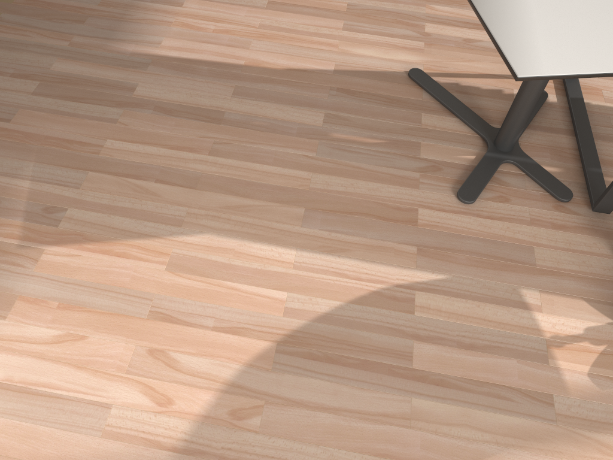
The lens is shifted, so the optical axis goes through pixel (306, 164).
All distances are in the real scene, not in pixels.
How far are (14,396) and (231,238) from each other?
0.77 metres

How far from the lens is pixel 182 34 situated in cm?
256

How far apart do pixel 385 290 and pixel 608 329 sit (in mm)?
719

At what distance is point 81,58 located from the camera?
7.90 ft

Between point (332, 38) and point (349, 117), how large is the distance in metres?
0.55

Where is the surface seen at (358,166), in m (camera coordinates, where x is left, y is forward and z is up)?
(-0.20, 2.08, -0.01)

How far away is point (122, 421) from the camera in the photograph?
145 cm

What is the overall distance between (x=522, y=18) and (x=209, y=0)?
1.70m

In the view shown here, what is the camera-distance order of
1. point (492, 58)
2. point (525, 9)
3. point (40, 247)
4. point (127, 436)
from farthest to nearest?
point (492, 58)
point (40, 247)
point (525, 9)
point (127, 436)

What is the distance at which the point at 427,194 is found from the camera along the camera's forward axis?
201cm

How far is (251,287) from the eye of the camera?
1.72 metres

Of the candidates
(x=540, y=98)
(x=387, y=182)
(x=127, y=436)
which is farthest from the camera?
(x=540, y=98)

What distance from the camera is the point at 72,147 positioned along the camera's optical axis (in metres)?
2.07

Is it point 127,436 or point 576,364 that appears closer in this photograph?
point 127,436

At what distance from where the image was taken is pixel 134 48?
2.48 metres

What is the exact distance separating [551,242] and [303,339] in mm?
968

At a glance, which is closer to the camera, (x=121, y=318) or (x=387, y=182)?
(x=121, y=318)

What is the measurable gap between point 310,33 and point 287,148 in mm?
777

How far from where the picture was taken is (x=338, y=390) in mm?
1531

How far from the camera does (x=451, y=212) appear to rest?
6.43ft

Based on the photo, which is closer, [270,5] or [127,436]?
[127,436]

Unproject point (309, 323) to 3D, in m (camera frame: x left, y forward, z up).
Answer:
(-0.01, 1.66, -0.50)

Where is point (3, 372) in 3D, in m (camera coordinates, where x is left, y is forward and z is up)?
(0.87, 1.52, -0.60)
